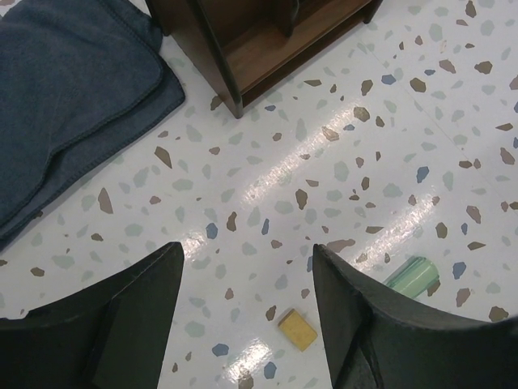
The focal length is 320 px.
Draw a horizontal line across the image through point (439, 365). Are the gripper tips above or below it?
above

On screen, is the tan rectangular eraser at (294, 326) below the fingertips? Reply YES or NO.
YES

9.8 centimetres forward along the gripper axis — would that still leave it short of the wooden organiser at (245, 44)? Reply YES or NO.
YES

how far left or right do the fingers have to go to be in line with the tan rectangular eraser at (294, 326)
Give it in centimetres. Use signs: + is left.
-3.6

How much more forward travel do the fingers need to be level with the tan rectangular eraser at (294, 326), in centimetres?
2.6

